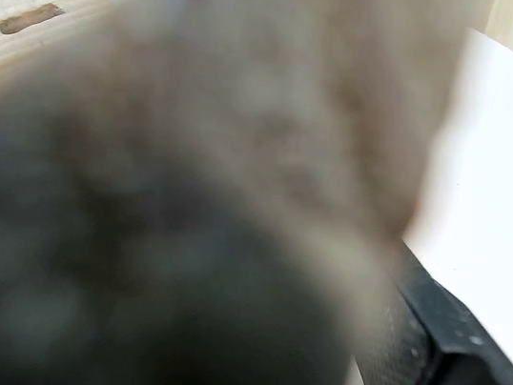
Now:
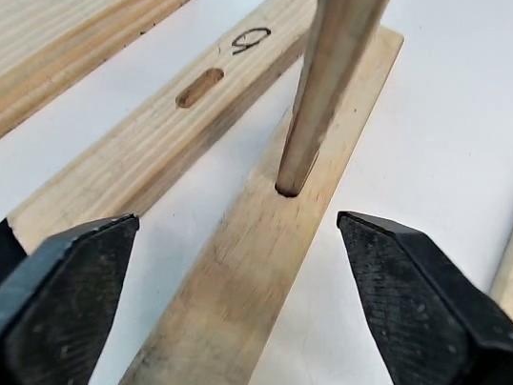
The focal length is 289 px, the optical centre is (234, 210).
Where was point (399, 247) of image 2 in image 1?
on the gripper
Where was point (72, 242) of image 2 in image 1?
on the gripper
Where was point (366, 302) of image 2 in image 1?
on the gripper
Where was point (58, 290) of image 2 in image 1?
on the gripper
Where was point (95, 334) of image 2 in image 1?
on the gripper
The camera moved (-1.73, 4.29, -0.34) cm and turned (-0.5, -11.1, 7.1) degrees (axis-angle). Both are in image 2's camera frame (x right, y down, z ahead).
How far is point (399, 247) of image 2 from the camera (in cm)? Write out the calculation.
Match in image 1: it moves with the camera, so can't triangulate
Depth: about 6.6 cm
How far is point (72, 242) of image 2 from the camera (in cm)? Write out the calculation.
Match in image 1: it moves with the camera, so can't triangulate
Depth: about 6.6 cm
